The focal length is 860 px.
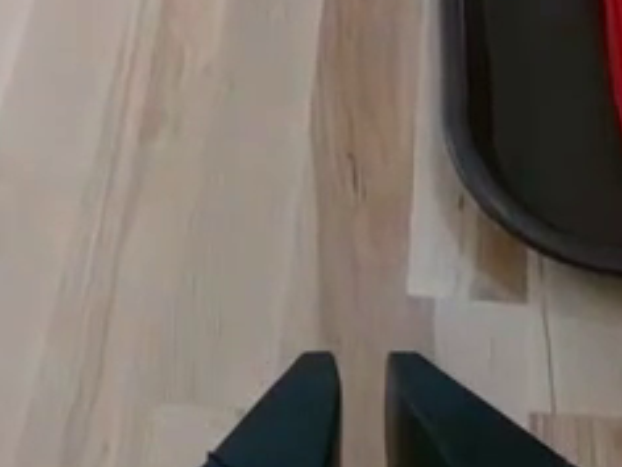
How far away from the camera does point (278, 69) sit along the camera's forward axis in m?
0.362

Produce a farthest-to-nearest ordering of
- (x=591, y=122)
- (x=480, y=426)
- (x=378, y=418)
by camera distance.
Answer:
1. (x=591, y=122)
2. (x=378, y=418)
3. (x=480, y=426)

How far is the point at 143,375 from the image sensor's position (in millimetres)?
305

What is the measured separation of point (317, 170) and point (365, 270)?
4.7 centimetres

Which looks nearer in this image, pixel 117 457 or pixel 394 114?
pixel 117 457

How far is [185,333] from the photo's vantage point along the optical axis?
1.018 feet

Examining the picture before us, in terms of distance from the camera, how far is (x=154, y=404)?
299 mm

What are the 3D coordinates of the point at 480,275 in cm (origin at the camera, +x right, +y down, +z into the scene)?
(6.2, 1.5, 31.2)

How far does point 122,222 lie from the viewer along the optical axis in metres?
0.333

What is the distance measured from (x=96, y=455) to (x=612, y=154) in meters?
0.220

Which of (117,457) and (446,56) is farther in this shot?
(446,56)

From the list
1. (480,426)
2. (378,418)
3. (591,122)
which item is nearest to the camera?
(480,426)

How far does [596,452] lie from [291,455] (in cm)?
23.1

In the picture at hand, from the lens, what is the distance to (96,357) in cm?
30.8

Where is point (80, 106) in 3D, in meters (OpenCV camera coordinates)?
(-0.098, -0.053, 0.361)

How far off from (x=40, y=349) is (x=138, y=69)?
129 mm

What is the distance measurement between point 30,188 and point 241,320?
107 millimetres

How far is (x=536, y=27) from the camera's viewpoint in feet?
1.173

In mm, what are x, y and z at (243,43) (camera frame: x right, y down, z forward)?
(-29, -82, 370)

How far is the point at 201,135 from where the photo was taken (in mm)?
350

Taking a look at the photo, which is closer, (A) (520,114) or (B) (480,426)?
(B) (480,426)

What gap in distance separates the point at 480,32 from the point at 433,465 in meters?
0.299

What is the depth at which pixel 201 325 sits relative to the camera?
1.023 ft
